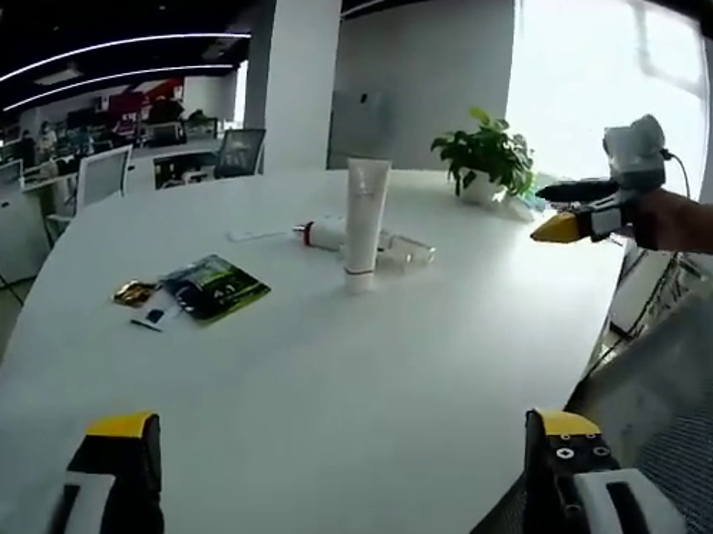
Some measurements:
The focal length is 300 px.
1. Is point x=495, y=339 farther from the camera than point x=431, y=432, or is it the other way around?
Point x=495, y=339
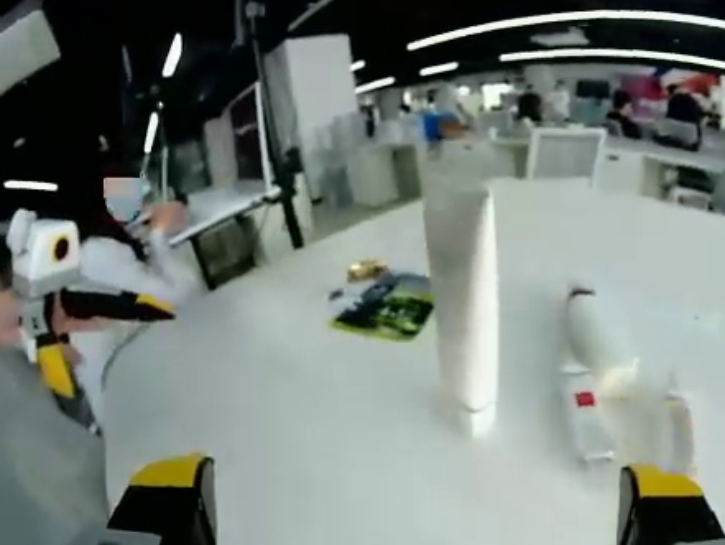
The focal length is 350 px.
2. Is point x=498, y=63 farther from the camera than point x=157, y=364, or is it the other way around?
Point x=498, y=63
